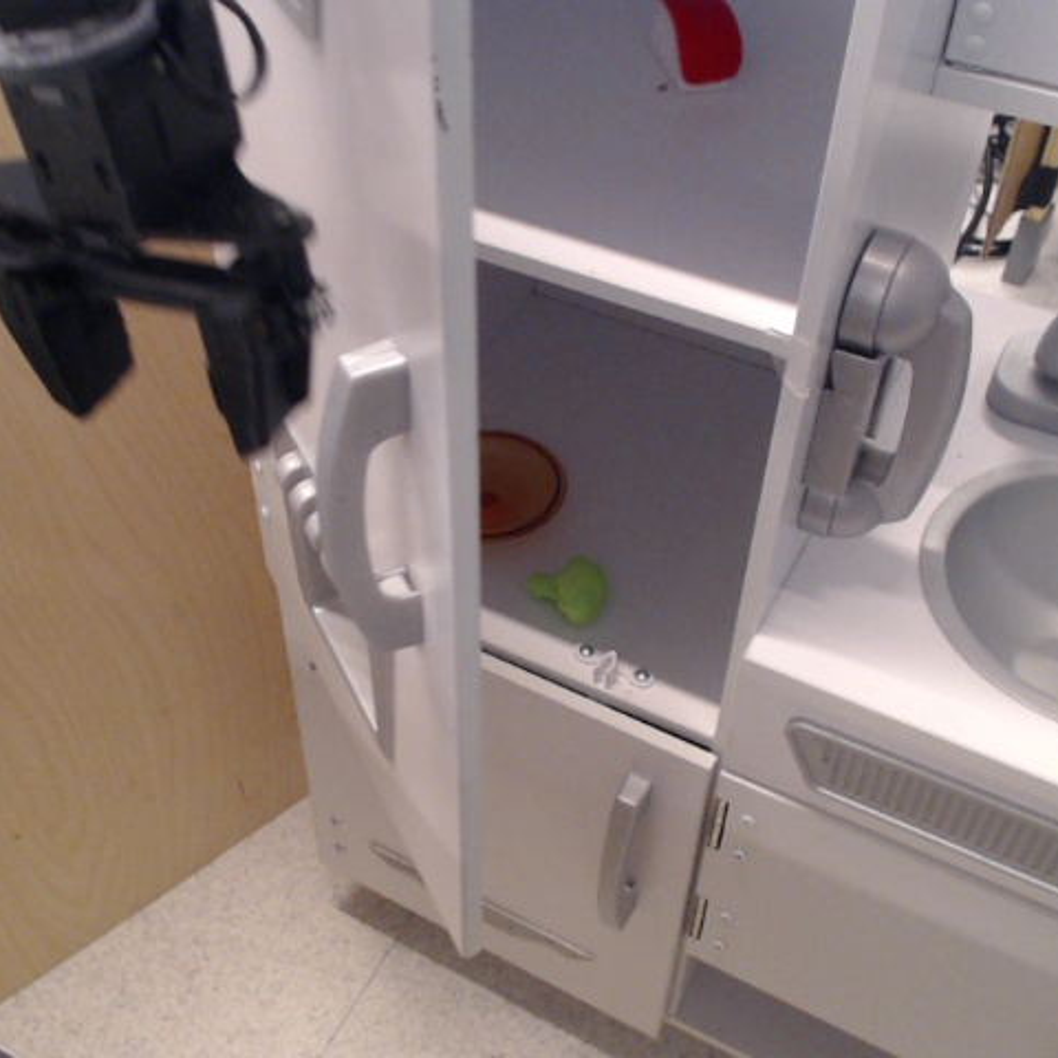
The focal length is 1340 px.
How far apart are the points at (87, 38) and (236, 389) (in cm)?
8.7
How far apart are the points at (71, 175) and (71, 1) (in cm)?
4.2
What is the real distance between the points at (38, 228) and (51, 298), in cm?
1.8
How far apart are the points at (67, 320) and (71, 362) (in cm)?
1.1
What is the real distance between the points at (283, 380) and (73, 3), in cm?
10.8
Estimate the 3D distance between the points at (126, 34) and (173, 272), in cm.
6.3
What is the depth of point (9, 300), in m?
0.339
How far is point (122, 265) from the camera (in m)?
0.330
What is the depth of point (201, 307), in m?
0.315
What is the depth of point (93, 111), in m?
0.286
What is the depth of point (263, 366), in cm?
32.1
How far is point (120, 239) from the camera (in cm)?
30.9
